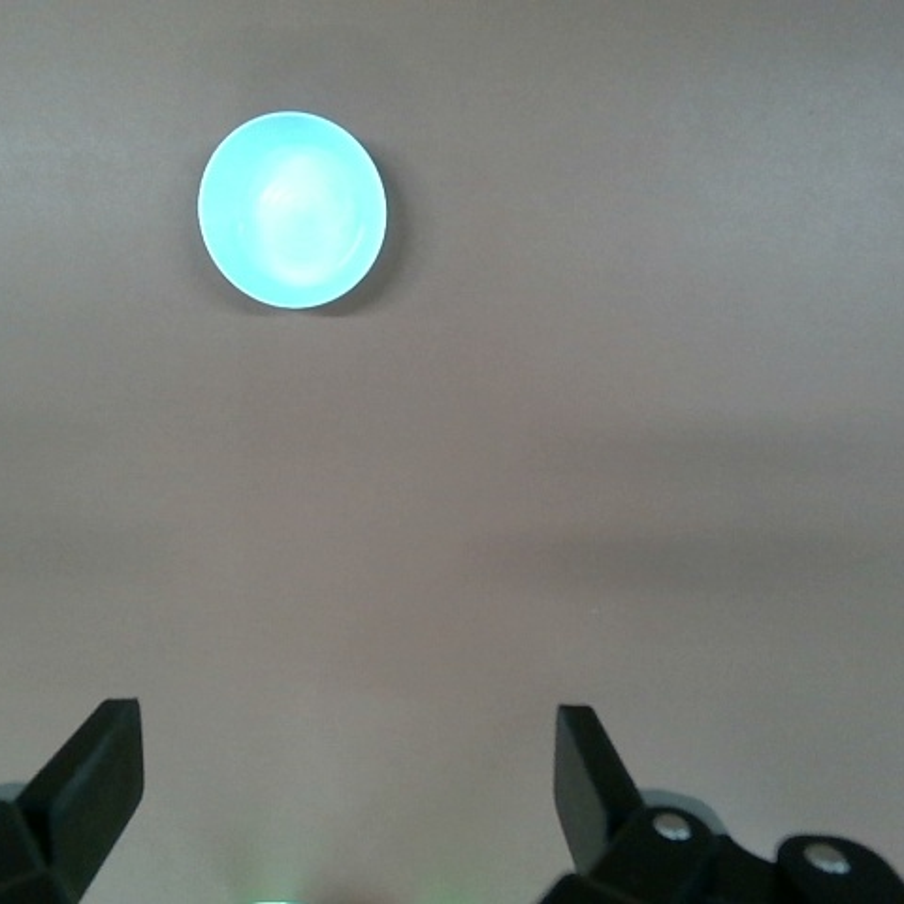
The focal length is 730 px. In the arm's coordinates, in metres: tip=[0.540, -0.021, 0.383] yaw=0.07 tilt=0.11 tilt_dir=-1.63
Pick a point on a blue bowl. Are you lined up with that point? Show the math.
Blue bowl: pixel (292, 202)
Where the gripper would land: (391, 417)
Gap right in the image ≈ -0.063 m
Gap up in the image ≈ 0.150 m
Image right, in the arm's axes = (cos(yaw), sin(yaw)) = (cos(0.07), sin(0.07)) = (0.998, 0.070)
Image up, in the arm's axes = (-sin(yaw), cos(yaw)) = (-0.070, 0.998)
Move = gap right × image right + gap up × image up = -0.063 × (0.998, 0.070) + 0.150 × (-0.070, 0.998) = (-0.073, 0.145) m
Goal = tip + move = (0.540, -0.021) + (-0.073, 0.145) = (0.467, 0.124) m
Distance to move = √((-0.073)² + 0.145²) = 0.162 m
Lined up (within 0.02 m)? 0.162 ≥ 0.02, so no
